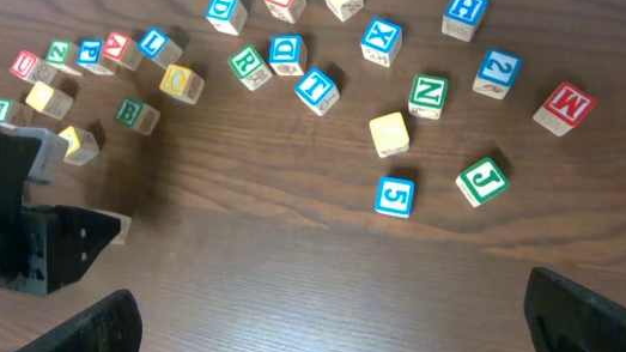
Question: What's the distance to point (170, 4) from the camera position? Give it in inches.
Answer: It's about 18.6 in away.

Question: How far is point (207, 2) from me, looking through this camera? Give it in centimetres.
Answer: 45.9 cm, roughly.

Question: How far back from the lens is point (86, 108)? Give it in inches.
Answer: It's about 18.6 in away.

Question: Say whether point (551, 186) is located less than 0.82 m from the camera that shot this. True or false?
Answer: True

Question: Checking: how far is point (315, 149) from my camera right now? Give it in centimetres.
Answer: 39.5 cm.

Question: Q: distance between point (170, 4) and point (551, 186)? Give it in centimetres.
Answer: It comes to 46.2 cm.

